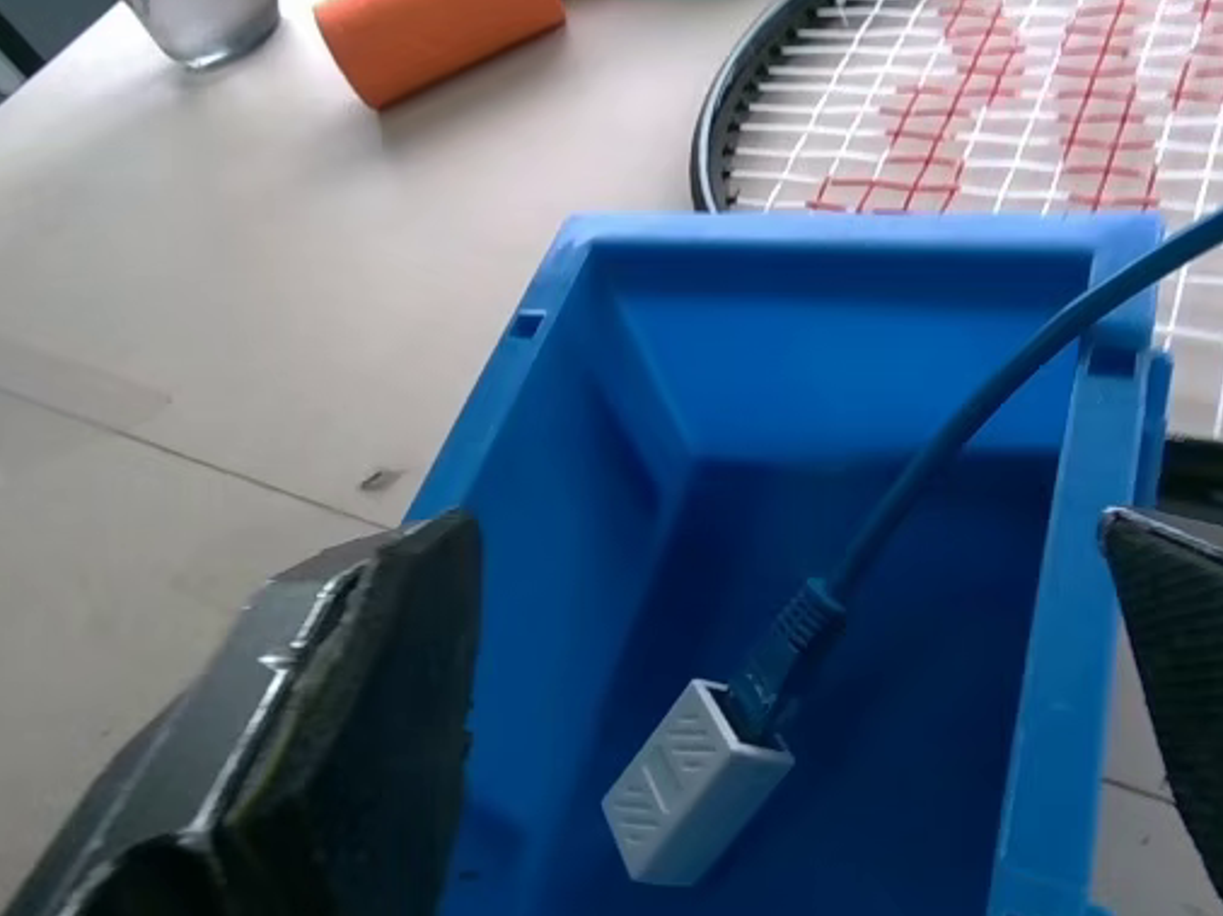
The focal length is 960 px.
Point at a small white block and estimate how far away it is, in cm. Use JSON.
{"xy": [694, 781], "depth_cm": 18.6}
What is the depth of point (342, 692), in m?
0.065
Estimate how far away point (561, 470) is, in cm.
21.3
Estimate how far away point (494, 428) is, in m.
0.194
